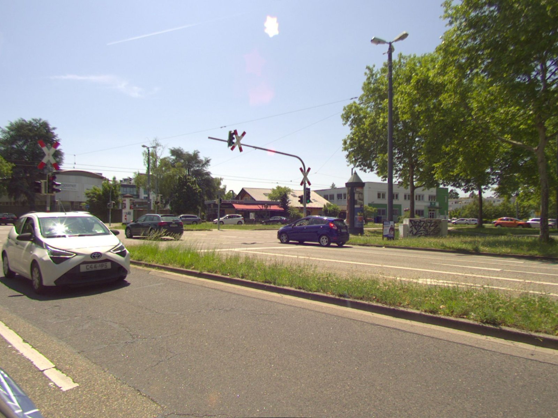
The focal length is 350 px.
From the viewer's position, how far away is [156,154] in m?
55.8

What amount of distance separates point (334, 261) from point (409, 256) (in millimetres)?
3297

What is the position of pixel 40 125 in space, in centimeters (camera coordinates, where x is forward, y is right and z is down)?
(6208, -4244, -1456)

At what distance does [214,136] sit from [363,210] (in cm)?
1565

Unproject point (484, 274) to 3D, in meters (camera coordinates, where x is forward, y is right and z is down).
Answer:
(8.10, 4.80, 1.48)

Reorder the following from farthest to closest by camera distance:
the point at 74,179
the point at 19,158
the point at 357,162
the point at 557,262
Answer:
the point at 74,179
the point at 19,158
the point at 357,162
the point at 557,262

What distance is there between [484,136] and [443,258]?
11551 millimetres

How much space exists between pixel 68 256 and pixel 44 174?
65477 mm

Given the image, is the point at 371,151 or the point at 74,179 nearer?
the point at 371,151

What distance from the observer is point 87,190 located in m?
58.0

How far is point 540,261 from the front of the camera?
11.5 metres

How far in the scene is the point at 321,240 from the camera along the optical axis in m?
16.8

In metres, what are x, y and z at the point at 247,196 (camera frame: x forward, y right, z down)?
(77.51, -7.09, -2.78)

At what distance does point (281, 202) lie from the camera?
6614cm

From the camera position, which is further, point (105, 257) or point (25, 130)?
point (25, 130)

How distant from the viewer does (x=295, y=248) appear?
45.7 feet

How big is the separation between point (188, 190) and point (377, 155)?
1322 inches

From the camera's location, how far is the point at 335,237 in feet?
53.4

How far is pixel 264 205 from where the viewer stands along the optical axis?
61206mm

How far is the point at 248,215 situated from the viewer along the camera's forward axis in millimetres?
65353

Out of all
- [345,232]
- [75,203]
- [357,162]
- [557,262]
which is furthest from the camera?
[75,203]

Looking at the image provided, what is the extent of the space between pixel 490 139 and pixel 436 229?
6.15 m

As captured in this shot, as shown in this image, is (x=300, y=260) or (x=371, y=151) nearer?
(x=300, y=260)
